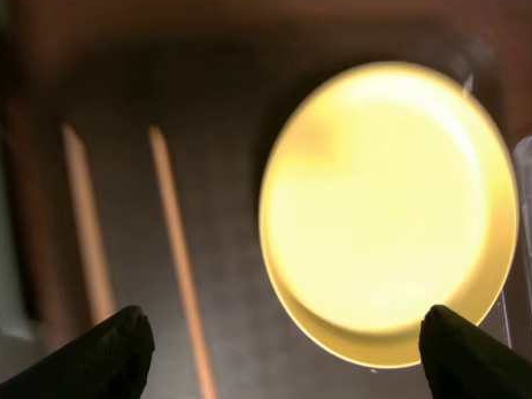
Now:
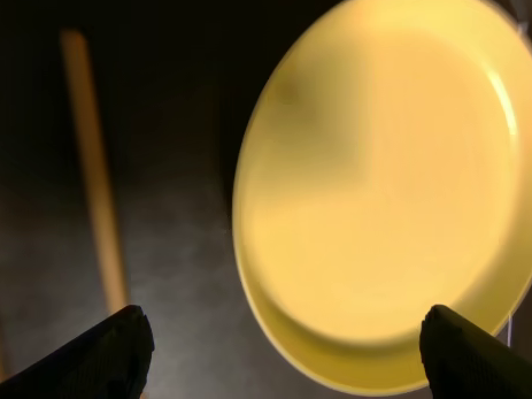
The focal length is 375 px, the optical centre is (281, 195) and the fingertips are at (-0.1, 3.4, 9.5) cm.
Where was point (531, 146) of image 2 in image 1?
[491, 174]
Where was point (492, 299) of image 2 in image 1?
[477, 295]
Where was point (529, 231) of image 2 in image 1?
[500, 240]
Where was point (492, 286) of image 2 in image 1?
[477, 285]
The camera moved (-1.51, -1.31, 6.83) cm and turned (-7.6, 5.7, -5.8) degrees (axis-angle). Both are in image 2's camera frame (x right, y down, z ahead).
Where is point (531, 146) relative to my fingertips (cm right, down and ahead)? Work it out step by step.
Match in image 1: (491, 174)
Lens distortion: small
With the camera's turn undone = (491, 174) rotated by (7.6, -5.7, 5.8) degrees = (450, 145)
Parallax in x = 450 - 531 = -81 px
Pixels from centre = 450 - 281 = 169 px
Depth = (focal length · move right - pixels from centre · move ahead) / parallax = (375 · (-1.51) - 169 · 6.83) / (-81) = (-566.25 - 1154.27) / (-81) = -1720.52 / (-81) = 21.2 cm
Right of the camera ≈ 14.4 cm
Down from the camera ≈ -2.8 cm
Offset = (right, down, depth) - fingertips = (14.4, -2.8, 21.2) - (-0.1, 3.4, 9.5) = (14.5, -6.2, 11.7) cm
Between the fingers? no
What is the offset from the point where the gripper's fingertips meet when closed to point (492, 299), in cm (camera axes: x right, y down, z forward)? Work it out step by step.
Match in image 1: (477, 295)
Lens distortion: small
With the camera's turn undone = (477, 295) rotated by (7.6, -5.7, 5.8) degrees = (419, 256)
Parallax in x = 419 - 492 = -73 px
Pixels from centre = 419 - 281 = 138 px
Depth = (focal length · move right - pixels from centre · move ahead) / parallax = (375 · (-1.51) - 138 · 6.83) / (-73) = (-566.25 - 942.54) / (-73) = -1508.79 / (-73) = 20.7 cm
Right of the camera ≈ 11.8 cm
Down from the camera ≈ 5.8 cm
Offset = (right, down, depth) - fingertips = (11.8, 5.8, 20.7) - (-0.1, 3.4, 9.5) = (11.9, 2.4, 11.2) cm
Between the fingers? no
